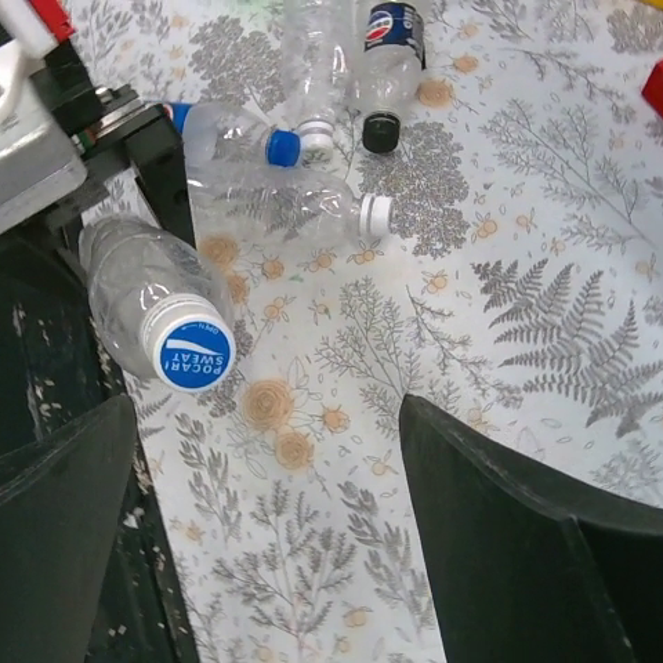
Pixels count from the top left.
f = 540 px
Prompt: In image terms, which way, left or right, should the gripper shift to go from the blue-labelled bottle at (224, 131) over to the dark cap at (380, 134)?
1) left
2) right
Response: 2

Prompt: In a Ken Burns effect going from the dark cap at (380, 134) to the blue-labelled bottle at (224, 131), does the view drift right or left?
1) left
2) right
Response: 1

